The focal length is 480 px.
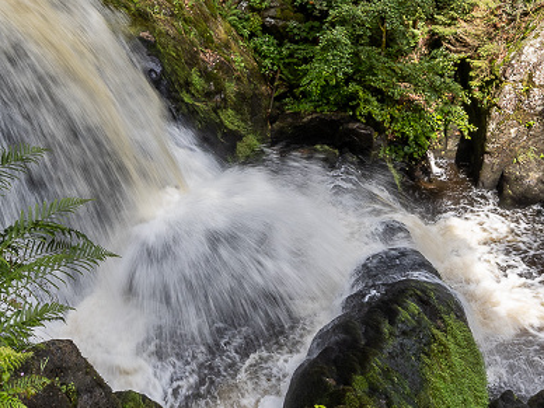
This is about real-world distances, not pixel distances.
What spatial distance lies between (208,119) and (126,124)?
5.51ft

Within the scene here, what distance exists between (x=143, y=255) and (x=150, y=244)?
191 mm

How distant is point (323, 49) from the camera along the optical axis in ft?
28.6

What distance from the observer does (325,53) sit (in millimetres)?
8572

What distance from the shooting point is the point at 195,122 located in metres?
7.67

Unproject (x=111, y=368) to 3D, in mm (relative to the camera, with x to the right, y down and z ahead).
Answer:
(-1565, 1579, 4676)

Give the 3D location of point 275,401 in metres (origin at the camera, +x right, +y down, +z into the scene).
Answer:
(0.01, 1.82, 4.63)

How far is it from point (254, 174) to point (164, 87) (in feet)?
6.48

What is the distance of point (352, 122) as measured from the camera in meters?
8.97

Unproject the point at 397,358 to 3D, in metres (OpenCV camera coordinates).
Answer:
(1.07, 1.33, 4.44)

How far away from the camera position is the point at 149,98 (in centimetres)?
703

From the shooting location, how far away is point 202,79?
7905 millimetres

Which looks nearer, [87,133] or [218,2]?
[87,133]

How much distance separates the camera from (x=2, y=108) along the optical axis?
512cm

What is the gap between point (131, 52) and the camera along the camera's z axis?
6978 mm

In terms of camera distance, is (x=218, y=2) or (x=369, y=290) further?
(x=218, y=2)

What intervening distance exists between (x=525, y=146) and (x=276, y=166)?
4.60m

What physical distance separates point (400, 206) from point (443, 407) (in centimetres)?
439

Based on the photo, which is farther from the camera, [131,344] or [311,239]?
[311,239]

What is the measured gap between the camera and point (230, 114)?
8.22m

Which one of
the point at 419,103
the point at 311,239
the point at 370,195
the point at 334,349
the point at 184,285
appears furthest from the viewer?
the point at 419,103

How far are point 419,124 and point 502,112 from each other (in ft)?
4.65

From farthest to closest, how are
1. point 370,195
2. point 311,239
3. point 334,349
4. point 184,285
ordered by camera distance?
point 370,195
point 311,239
point 184,285
point 334,349
